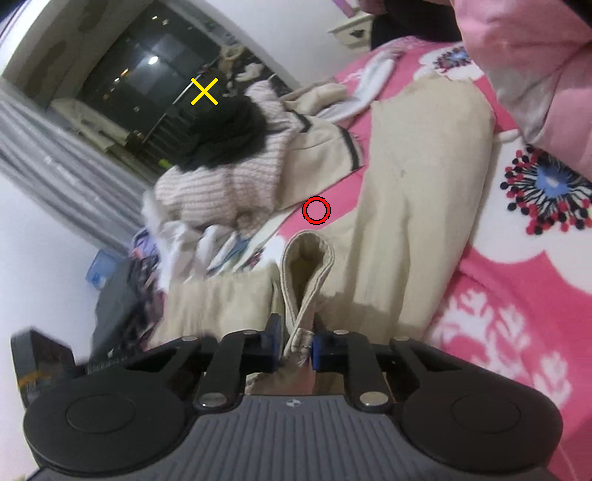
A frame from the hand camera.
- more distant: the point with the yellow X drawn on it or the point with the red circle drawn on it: the point with the yellow X drawn on it
